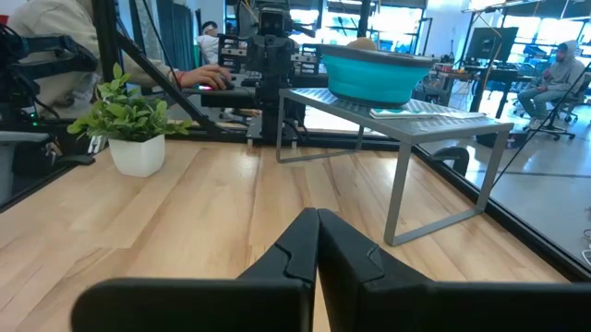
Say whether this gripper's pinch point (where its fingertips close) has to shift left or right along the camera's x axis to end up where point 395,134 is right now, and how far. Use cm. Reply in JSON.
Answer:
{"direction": "right", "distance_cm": 11.1}

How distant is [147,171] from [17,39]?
46.3 cm

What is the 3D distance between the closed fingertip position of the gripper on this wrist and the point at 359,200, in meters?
0.41

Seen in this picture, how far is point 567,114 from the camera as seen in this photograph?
13.923 ft

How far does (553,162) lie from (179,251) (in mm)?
4474

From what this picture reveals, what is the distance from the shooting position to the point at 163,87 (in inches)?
26.58

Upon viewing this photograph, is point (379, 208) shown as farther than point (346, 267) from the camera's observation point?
Yes

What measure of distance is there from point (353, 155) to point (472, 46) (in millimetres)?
4252

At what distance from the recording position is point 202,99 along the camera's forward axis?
105.2 cm

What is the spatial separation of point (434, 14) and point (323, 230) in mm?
4891

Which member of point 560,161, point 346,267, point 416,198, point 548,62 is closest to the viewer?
point 346,267

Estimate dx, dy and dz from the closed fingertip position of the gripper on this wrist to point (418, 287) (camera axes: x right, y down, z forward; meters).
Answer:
(0.006, -0.003, -0.070)

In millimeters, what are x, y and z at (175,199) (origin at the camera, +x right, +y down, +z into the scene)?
(-181, 49, 465)

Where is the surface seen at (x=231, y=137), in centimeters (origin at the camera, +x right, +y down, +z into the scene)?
(-15.0, -7.4, 73.0)

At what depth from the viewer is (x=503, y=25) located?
163.48 inches

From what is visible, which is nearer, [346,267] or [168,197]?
[346,267]

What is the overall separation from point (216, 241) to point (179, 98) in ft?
1.42

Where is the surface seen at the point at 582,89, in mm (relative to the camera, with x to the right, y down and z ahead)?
(3701, -1003, 3812)

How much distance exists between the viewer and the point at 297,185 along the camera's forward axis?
54.1cm

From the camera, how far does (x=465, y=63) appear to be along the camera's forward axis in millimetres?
4048

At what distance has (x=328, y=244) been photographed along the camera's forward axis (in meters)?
0.08

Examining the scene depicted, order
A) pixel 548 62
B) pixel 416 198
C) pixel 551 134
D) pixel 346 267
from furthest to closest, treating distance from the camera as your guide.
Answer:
pixel 551 134
pixel 548 62
pixel 416 198
pixel 346 267

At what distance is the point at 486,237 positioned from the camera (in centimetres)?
43.0

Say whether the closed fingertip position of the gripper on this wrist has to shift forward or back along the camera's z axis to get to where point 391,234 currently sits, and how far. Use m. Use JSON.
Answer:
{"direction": "forward", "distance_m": 0.281}

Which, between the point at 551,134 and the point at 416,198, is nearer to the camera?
the point at 416,198

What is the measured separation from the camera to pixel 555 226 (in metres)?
2.16

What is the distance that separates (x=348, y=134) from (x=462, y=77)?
4.11m
